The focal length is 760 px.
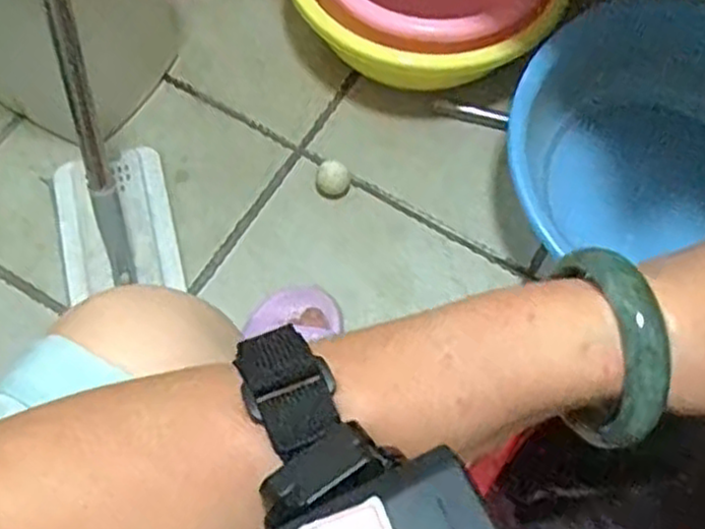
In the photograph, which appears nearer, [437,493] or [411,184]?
[437,493]

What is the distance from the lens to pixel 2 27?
0.720 m

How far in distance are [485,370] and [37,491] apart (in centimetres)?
13.4

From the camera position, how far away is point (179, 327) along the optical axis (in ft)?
1.043

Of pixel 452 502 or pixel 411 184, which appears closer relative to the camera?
pixel 452 502

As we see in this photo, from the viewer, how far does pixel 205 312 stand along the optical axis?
32.5 cm

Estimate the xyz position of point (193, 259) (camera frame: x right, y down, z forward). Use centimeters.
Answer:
(-17.2, -0.5, 82.0)

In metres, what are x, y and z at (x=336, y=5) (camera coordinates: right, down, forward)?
(-0.018, -0.296, 0.865)

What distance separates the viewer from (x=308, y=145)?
0.891 m

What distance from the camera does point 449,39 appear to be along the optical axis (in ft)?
2.868

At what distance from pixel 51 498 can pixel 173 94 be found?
0.761 meters

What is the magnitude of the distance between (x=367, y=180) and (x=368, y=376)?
25.27 inches

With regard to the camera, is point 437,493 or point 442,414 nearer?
point 437,493

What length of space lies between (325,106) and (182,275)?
0.272 metres

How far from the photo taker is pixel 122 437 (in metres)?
0.220

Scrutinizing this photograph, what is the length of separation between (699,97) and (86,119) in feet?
2.167

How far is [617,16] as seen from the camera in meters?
0.834

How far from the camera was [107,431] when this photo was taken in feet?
0.726

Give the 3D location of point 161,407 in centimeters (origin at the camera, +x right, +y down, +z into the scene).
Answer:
(-5.8, 4.3, 22.7)

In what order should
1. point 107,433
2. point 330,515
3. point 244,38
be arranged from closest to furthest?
point 330,515, point 107,433, point 244,38

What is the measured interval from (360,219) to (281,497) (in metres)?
0.658

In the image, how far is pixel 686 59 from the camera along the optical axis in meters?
0.847

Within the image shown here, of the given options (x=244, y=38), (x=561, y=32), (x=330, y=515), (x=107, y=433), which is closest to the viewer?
(x=330, y=515)
